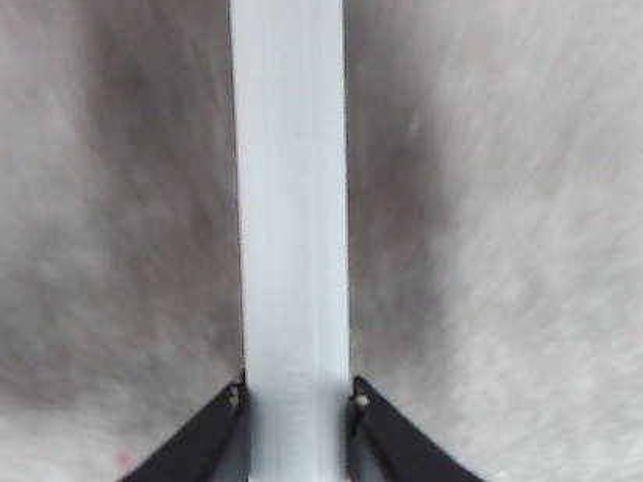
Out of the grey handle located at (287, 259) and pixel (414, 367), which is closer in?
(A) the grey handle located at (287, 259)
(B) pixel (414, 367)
A
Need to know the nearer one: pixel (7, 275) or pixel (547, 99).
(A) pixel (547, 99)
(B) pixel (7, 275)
B
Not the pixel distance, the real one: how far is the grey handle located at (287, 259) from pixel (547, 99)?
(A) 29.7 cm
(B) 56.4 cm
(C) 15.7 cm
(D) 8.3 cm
D
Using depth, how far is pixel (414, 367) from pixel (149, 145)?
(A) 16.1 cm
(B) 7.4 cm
B
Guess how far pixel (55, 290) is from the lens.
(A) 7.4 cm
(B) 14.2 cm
B
